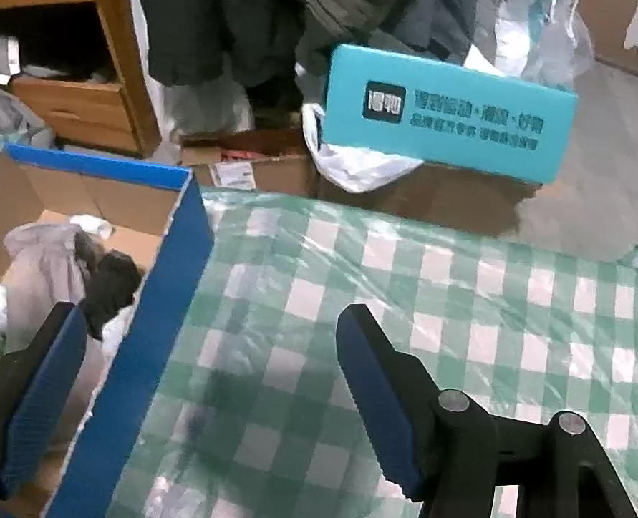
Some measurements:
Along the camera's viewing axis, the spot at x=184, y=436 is 32.1cm out.
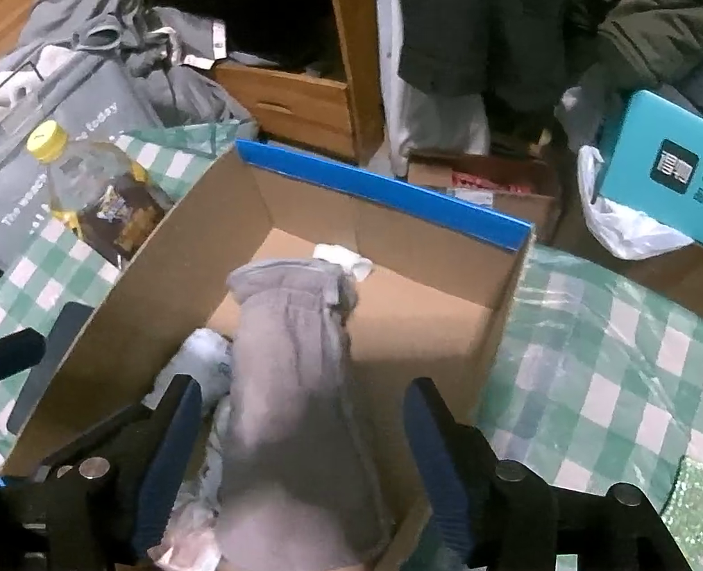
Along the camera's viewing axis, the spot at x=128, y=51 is 69.1cm out.
